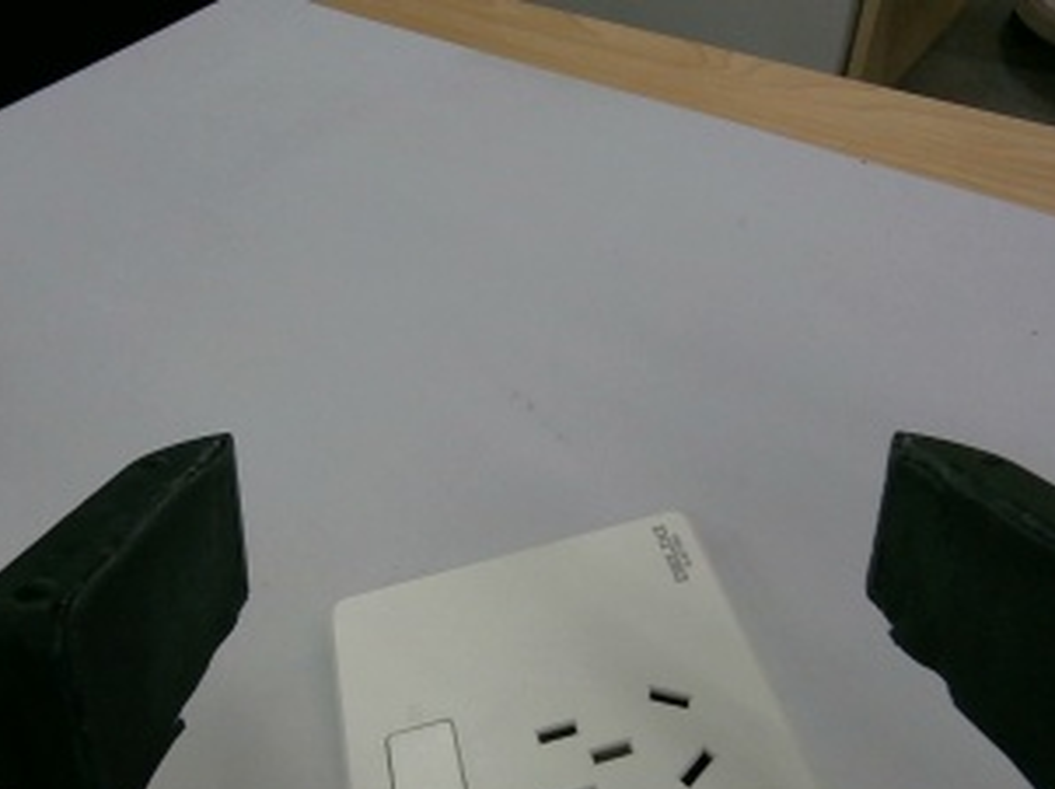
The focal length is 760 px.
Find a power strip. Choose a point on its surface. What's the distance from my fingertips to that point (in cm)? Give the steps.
Where the fingertips would meet: pixel (551, 462), depth ≈ 11.2 cm
Power strip: pixel (560, 710), depth ≈ 15.0 cm
Forward = object depth - fingertip depth = 15.0 - 11.2 = 3.8 cm
Right of the fingertips ≈ 0.5 cm
Down from the fingertips ≈ 5.1 cm
Total distance = √(forward² + right² + down²) = √(3.8² + 0.5² + 5.1²) = 6.4 cm
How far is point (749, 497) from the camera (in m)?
0.205
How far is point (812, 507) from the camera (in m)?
0.201
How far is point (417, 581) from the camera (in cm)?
17.3
